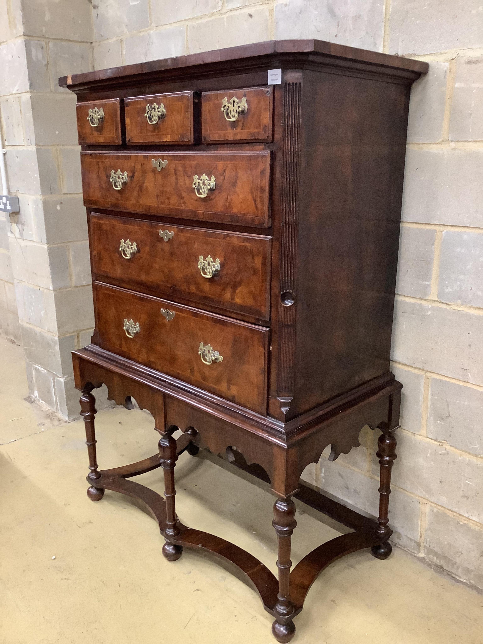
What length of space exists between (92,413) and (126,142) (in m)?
0.96

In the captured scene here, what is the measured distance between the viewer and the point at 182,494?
2.12 metres

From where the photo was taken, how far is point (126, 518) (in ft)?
6.52

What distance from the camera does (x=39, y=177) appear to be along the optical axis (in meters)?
2.44

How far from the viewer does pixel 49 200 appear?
248 centimetres

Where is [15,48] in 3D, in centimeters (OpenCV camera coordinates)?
(-97, -117, 237)

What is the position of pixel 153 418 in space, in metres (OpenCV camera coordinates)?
(-0.43, 0.48, 2.72)

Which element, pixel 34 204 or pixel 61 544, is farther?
pixel 34 204

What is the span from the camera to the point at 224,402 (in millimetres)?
1453

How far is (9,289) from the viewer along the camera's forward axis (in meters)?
3.85

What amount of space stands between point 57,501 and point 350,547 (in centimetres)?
110

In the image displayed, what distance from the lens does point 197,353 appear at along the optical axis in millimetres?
1510

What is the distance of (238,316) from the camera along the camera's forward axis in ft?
4.53

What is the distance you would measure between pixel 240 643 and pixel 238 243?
105 cm

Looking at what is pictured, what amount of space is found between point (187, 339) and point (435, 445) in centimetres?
81

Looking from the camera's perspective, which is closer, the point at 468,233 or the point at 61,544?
the point at 468,233

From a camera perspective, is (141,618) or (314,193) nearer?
(314,193)

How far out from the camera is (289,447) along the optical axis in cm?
129

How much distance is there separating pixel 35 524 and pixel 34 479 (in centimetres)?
30

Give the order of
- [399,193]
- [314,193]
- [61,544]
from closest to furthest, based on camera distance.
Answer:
[314,193]
[399,193]
[61,544]

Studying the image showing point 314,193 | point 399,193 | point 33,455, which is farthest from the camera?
point 33,455

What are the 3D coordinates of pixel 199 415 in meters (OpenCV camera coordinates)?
(-0.11, 0.26, 1.52)

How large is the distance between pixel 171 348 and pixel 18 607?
0.88m
